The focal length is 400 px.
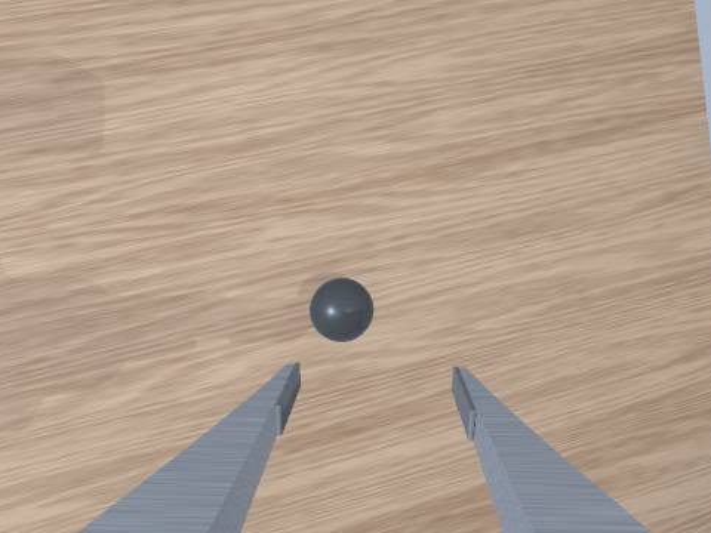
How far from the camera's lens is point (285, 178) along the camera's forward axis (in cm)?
28.0

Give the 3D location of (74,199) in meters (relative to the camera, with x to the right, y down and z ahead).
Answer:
(-0.181, -0.043, 0.272)

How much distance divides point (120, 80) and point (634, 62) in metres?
0.36

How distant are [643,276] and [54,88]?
438 millimetres

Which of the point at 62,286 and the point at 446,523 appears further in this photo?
the point at 446,523

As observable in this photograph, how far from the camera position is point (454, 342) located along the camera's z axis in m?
0.30

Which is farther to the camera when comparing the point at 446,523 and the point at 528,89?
the point at 446,523

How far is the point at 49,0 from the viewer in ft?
0.85

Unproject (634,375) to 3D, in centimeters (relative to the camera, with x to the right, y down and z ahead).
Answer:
(22.8, 8.9, 31.3)

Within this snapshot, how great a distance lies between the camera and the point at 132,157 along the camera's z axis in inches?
10.72

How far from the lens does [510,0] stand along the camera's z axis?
280mm

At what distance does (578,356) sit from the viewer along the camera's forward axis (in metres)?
0.31

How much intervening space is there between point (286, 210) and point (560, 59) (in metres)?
0.23

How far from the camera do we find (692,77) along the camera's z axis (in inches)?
11.60

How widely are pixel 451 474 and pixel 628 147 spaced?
288 mm

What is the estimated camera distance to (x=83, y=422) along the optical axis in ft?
0.94
